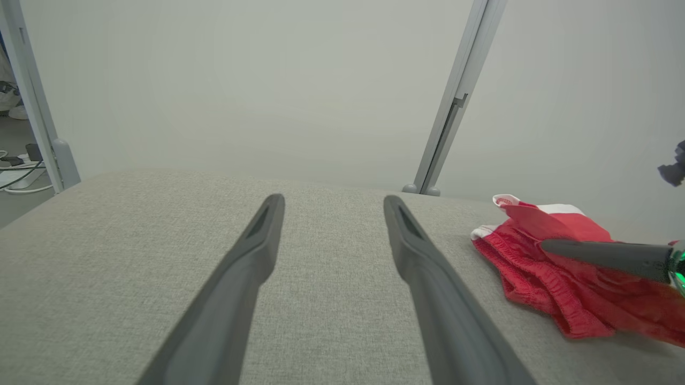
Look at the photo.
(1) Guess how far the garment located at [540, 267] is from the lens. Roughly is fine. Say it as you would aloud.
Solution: Twenty-four centimetres
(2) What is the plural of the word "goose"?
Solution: The plural of "goose" is "geese".
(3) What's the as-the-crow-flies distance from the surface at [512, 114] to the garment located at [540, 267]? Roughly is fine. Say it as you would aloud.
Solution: Fifty-four centimetres
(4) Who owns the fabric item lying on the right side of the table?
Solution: The photo can't tell us who owns it.
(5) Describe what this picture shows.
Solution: Two grey gripper fingers reach over a light, speckled table with a crumpled red and white cloth item on the right, partly behind another dark gripper-like part, and pale panels standing behind.
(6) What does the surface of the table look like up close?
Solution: It has a fine, speckled, fabric-like texture in a light greyish beige.
